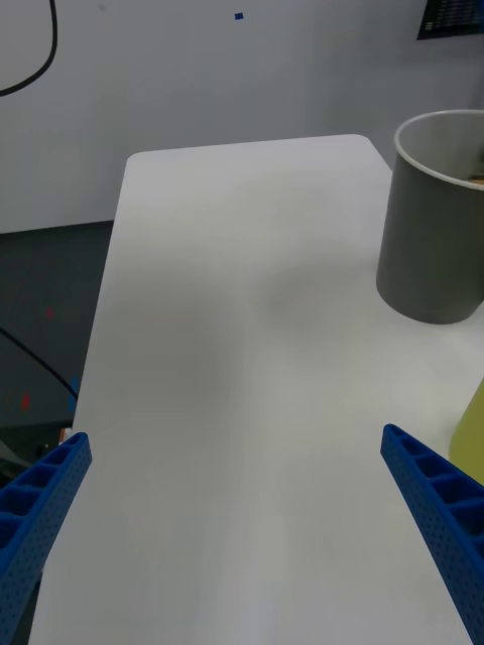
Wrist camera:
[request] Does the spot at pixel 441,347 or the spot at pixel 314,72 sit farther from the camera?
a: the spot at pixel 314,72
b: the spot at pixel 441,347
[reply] a: the spot at pixel 314,72
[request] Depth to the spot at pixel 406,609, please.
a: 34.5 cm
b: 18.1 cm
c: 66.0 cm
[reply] a: 34.5 cm
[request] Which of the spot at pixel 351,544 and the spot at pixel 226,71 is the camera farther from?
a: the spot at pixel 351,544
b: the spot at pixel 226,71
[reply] b: the spot at pixel 226,71
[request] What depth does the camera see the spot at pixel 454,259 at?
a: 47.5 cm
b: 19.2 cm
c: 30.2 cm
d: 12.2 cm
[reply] a: 47.5 cm
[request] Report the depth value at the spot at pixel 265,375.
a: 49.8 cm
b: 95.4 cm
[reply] a: 49.8 cm
